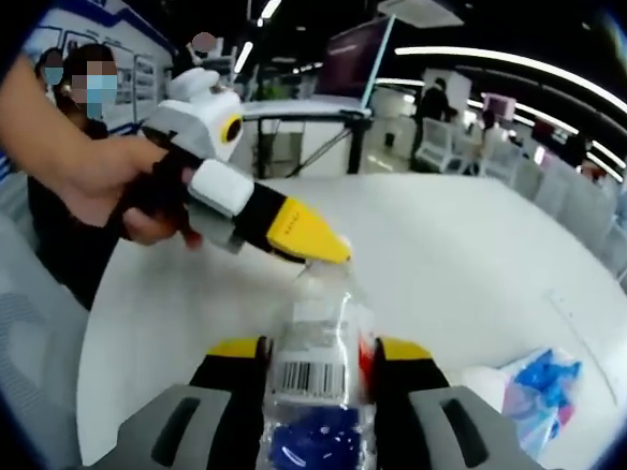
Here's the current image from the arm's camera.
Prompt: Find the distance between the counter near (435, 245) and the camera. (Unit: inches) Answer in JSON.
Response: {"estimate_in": 11.4}

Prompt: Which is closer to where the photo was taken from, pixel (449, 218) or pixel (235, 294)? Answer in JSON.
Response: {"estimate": "pixel (235, 294)"}

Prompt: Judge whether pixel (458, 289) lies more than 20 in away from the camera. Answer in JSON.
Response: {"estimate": false}

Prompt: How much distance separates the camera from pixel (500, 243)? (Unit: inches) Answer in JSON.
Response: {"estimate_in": 12.2}

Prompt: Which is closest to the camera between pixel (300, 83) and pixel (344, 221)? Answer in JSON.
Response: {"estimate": "pixel (344, 221)"}

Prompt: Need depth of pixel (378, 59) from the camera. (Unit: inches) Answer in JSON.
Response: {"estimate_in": 13.1}

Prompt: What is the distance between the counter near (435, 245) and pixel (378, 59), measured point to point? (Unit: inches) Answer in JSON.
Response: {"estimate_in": 14.2}

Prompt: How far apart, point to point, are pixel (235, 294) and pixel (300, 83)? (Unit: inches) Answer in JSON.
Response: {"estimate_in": 193.7}

